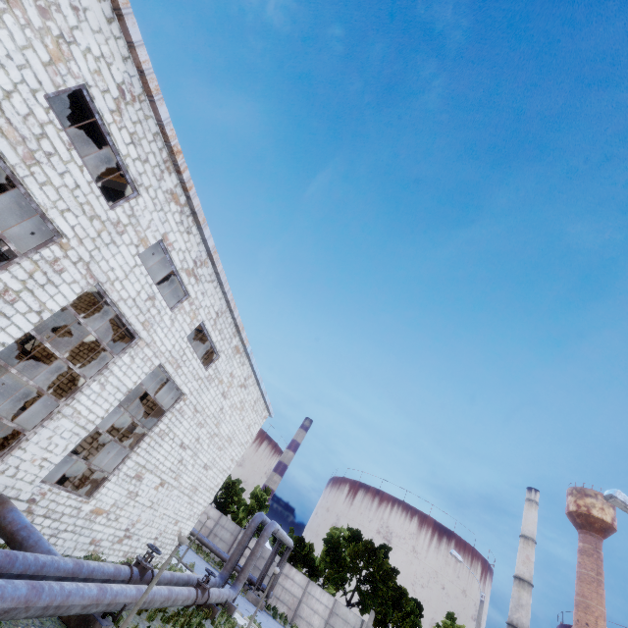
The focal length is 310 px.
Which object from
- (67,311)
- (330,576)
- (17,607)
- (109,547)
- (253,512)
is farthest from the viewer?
(253,512)

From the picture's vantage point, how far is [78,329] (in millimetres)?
19406

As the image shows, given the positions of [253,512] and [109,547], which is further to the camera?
[253,512]

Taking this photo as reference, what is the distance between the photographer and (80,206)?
8508mm

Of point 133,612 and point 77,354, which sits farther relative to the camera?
point 77,354

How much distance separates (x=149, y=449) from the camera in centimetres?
1423

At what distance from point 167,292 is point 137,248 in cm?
976

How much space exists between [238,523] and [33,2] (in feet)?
143

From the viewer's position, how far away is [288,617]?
98.1 feet

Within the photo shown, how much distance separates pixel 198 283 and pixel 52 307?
5310 millimetres

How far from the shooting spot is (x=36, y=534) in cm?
845

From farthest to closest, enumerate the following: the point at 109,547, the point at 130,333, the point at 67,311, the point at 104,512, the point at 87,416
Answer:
the point at 67,311
the point at 109,547
the point at 104,512
the point at 130,333
the point at 87,416

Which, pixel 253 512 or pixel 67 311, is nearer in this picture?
pixel 67 311

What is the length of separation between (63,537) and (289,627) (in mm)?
26987

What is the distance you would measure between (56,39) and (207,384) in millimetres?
13558

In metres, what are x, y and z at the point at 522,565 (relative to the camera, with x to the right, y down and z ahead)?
(51.09, 61.67, 76.94)

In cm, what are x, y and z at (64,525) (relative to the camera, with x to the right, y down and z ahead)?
(-920, 779, 1157)

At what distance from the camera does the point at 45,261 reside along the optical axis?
27.0ft

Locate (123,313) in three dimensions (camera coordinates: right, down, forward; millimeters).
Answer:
(-6515, -17, 10719)

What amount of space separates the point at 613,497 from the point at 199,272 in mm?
15846

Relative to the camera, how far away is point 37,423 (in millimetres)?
9672

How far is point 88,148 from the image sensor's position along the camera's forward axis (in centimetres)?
1225

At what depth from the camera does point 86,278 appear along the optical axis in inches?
365
